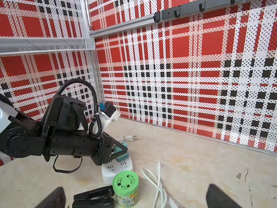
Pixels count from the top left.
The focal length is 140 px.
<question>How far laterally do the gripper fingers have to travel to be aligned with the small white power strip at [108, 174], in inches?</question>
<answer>left by 2.8</answer>
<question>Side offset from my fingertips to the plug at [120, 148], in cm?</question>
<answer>left by 3.4</answer>
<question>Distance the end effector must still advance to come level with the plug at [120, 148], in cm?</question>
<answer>27.1</answer>
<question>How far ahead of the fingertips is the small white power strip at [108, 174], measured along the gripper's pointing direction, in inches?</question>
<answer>9.2</answer>
